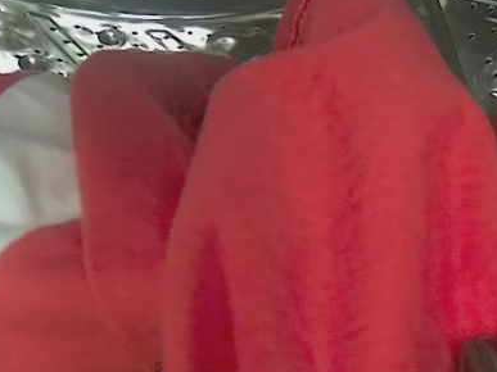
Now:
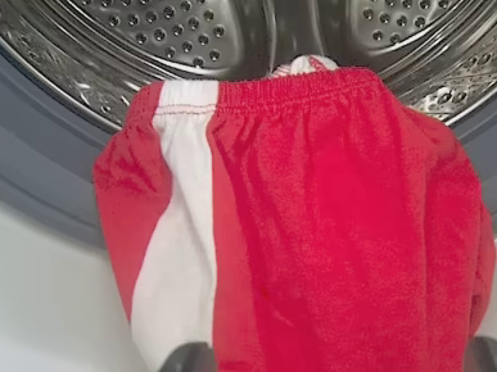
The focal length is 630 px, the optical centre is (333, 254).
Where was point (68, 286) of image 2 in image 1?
out of view
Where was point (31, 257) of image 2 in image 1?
out of view
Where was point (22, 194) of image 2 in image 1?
out of view
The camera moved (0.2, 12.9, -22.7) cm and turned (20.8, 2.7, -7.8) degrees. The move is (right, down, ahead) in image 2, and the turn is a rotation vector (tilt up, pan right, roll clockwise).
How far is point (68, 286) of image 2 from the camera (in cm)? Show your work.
In image 1: out of view, so can't triangulate
Depth by eye ≈ 27.4 cm
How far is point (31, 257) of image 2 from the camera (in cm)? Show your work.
In image 1: out of view, so can't triangulate
Depth by eye ≈ 26.2 cm
